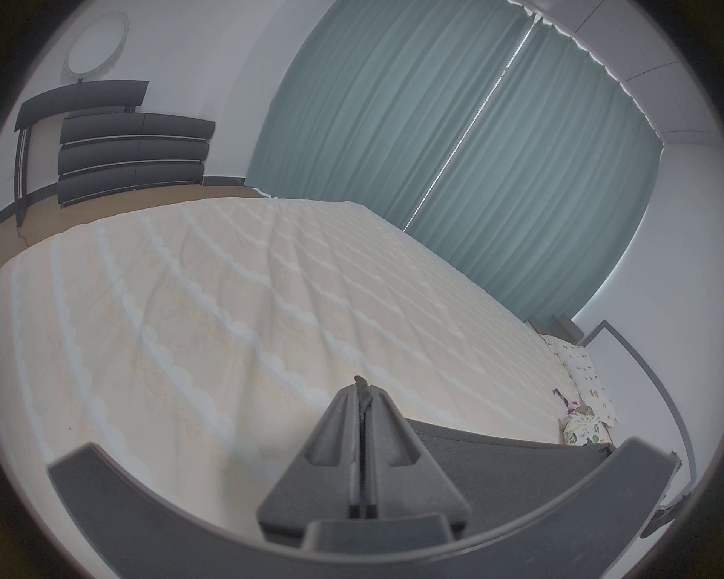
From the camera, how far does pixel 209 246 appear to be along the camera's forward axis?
0.25 metres

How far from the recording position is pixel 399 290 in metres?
0.45

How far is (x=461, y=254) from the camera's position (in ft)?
4.57

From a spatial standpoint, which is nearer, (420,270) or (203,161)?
(420,270)

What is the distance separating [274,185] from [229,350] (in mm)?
2001

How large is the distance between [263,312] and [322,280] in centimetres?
13.0

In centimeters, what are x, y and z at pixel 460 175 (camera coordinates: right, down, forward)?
(70.9, -80.8, 117.6)

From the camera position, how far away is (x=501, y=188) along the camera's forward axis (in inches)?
43.60

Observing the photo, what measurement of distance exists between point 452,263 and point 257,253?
145.5 cm

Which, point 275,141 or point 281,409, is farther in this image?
point 275,141

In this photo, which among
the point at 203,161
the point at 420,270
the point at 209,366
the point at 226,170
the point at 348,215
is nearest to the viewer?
the point at 209,366

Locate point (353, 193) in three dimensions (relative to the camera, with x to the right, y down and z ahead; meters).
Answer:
(-0.064, -0.788, 1.519)

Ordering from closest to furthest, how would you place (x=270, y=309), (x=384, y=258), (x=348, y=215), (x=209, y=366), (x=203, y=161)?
(x=209, y=366) → (x=270, y=309) → (x=384, y=258) → (x=348, y=215) → (x=203, y=161)

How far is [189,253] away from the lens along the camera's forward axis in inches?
8.75

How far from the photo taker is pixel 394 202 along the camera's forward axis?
4.711ft

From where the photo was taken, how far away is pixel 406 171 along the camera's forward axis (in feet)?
4.31

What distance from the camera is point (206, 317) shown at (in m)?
0.17

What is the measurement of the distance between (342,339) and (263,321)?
0.326 ft

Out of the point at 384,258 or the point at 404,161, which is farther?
the point at 404,161

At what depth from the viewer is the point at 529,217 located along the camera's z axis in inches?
43.46

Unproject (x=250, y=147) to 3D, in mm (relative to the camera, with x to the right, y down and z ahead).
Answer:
(-1054, -1358, 1471)

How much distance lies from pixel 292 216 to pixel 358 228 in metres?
0.27

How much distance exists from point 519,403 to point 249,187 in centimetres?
246.1
